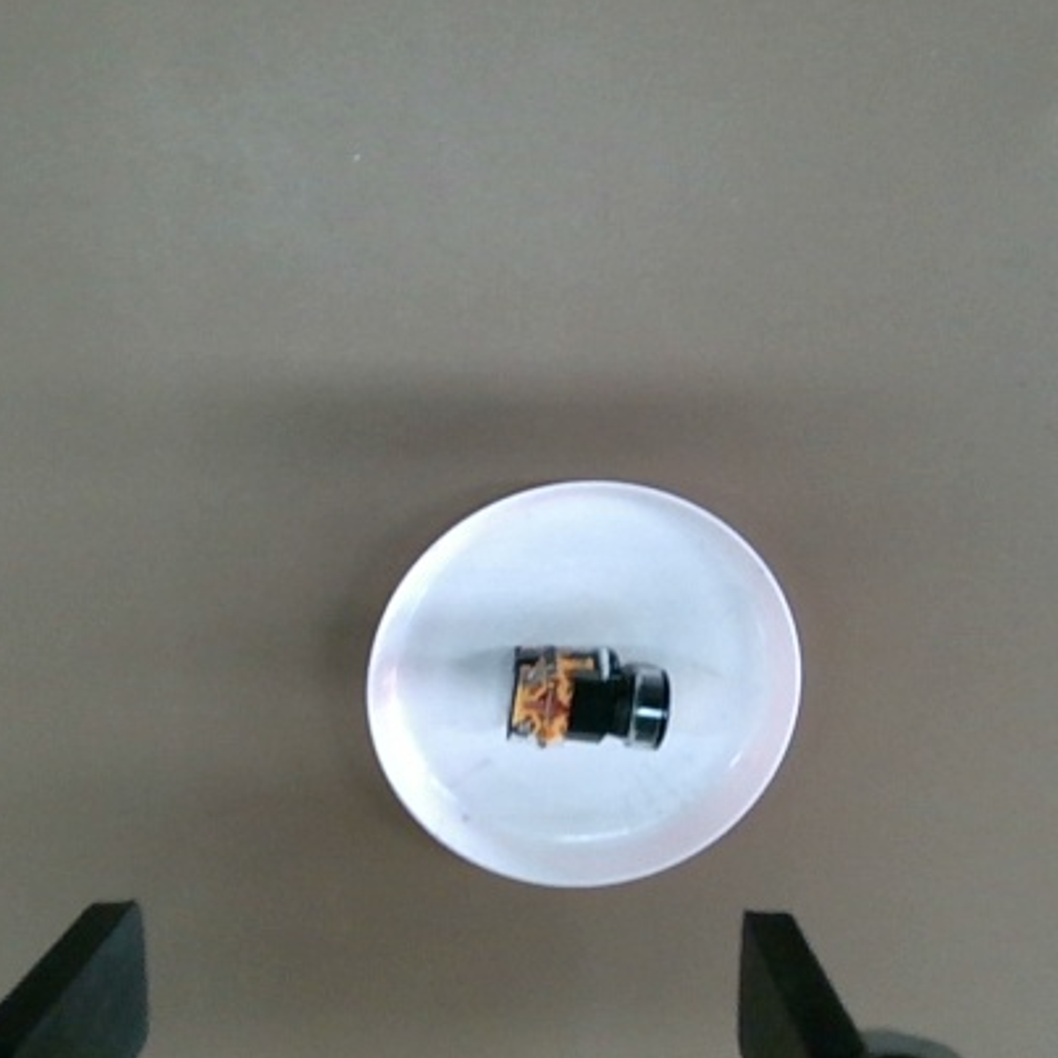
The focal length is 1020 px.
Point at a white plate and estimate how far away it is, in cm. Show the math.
Position in the image: (626, 568)
Endpoints: (368, 685), (799, 685)
Size in pixels = 799 - 368 = 431 px
Physical size: about 18.6 cm
Distance from the camera = focal length * physical size / size in pixels = 1020 * 18.6 / 431 = 44.0 cm
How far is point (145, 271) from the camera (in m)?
0.395
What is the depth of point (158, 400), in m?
0.409
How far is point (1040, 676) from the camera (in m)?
0.466
